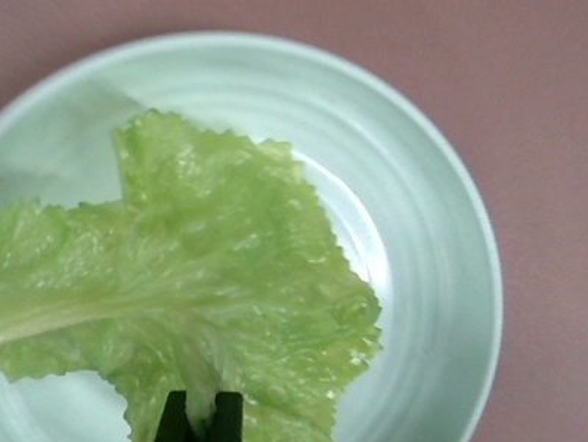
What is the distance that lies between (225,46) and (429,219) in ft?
0.308

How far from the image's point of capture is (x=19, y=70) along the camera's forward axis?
0.600 feet

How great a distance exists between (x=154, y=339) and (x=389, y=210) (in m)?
0.094

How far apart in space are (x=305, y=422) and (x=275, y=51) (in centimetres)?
11.6

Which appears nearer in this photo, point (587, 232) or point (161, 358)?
point (161, 358)

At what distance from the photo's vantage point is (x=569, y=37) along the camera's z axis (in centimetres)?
22.8

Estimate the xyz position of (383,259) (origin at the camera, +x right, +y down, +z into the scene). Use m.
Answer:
(0.033, 0.014, 0.217)

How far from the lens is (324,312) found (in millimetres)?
183

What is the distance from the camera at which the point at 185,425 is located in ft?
0.460

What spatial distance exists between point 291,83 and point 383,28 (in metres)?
0.049

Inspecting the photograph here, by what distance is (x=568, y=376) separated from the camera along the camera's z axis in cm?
25.8

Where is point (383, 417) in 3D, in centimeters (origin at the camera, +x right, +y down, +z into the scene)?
(3.5, 7.7, 22.7)

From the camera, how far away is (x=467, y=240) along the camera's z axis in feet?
0.678

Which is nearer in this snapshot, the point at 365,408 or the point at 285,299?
the point at 285,299

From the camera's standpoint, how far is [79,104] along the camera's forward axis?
169mm

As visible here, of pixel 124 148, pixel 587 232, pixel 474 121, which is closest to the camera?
pixel 124 148

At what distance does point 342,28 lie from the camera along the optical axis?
8.14 inches
